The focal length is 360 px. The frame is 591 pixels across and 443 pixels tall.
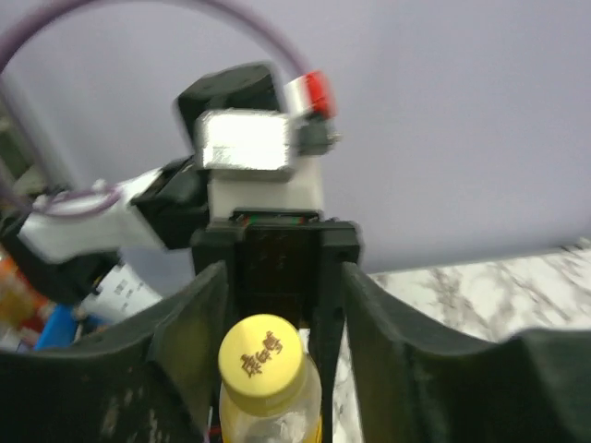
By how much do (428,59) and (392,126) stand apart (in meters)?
0.117

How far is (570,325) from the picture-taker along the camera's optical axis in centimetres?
64.9

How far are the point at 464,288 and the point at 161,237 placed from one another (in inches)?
25.45

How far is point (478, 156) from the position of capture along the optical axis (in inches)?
26.54

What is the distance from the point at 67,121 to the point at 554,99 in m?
0.819

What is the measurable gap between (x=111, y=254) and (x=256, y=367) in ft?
1.409

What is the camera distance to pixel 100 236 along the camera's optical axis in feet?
1.180

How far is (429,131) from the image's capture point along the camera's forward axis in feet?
2.088

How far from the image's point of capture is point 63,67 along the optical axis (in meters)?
0.537

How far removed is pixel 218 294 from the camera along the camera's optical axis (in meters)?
0.132

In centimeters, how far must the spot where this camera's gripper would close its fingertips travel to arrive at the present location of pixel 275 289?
5.6

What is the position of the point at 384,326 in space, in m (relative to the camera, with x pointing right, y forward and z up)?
(0.019, 0.081, -0.023)

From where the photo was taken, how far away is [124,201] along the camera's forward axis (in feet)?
1.070

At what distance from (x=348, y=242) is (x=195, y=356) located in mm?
96

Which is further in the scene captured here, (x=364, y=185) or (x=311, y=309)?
(x=364, y=185)

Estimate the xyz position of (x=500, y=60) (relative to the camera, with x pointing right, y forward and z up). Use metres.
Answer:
(0.322, 0.568, 0.260)

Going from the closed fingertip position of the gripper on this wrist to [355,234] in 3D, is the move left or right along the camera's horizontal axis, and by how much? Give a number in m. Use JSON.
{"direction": "right", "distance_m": 0.035}

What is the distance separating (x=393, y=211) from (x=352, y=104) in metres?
0.249

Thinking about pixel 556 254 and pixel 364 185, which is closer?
pixel 364 185

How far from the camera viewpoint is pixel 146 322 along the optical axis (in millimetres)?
87

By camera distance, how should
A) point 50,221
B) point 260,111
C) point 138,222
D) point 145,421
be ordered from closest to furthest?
point 145,421
point 260,111
point 138,222
point 50,221

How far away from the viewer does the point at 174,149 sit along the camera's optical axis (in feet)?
2.064

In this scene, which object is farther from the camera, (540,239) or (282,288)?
(540,239)

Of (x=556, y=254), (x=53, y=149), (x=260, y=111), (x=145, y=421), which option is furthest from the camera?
(x=556, y=254)

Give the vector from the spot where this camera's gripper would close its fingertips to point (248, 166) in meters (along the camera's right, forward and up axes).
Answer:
(-0.015, 0.001, 0.043)

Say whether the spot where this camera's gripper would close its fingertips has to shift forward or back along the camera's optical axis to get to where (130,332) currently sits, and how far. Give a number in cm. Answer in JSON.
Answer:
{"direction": "back", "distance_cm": 6.9}

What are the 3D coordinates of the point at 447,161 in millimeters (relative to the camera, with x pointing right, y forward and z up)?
(280, 678, 117)
